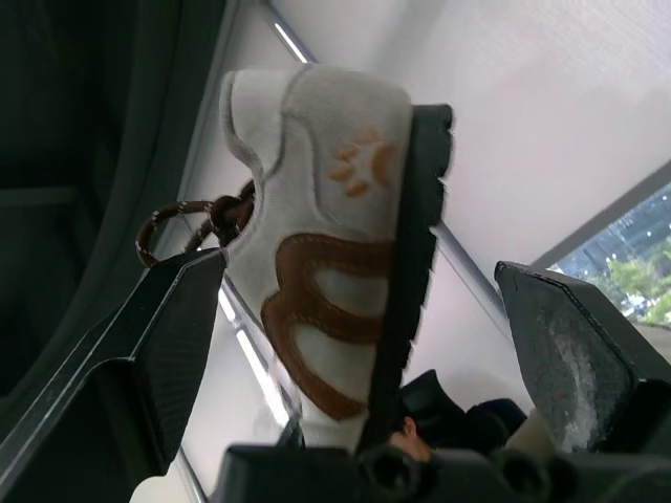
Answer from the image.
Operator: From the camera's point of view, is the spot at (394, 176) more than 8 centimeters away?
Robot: Yes.
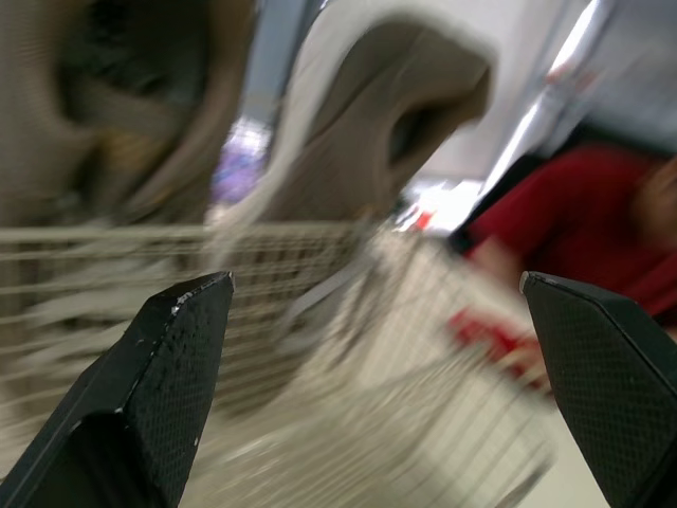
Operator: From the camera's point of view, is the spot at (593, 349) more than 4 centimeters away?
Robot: Yes.
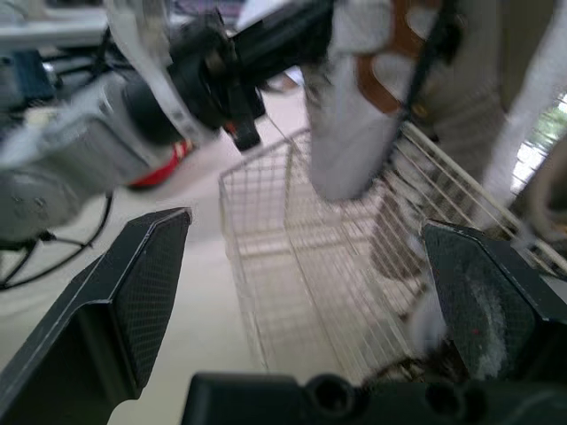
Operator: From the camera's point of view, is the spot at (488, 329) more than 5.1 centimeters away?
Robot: Yes.
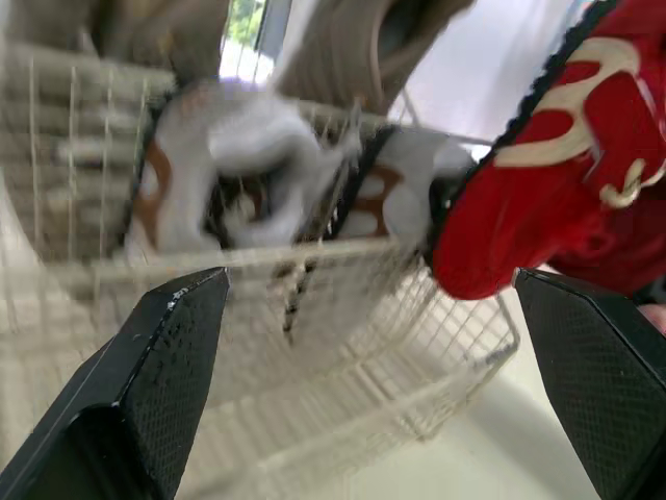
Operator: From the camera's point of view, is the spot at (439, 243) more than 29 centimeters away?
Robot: No.
